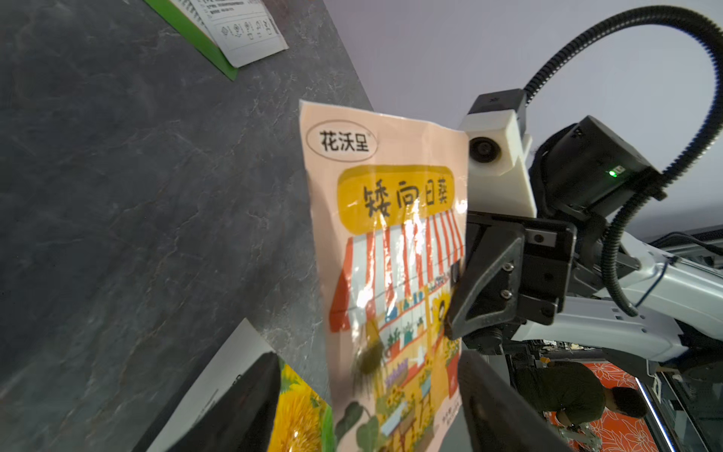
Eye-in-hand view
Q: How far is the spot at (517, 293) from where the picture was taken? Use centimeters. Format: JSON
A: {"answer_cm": 16.4}
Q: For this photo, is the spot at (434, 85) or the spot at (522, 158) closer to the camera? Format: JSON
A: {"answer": "spot at (522, 158)"}
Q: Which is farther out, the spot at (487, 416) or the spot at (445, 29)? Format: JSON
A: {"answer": "spot at (445, 29)"}
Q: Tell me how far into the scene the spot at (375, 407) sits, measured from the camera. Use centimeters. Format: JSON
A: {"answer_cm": 9.1}
